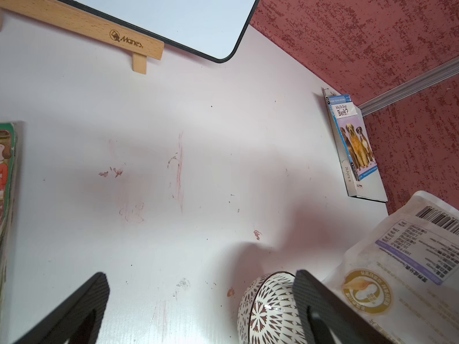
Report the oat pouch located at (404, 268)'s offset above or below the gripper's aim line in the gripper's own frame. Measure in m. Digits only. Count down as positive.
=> 0.080
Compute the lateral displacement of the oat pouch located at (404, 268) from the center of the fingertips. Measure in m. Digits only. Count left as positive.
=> -0.203
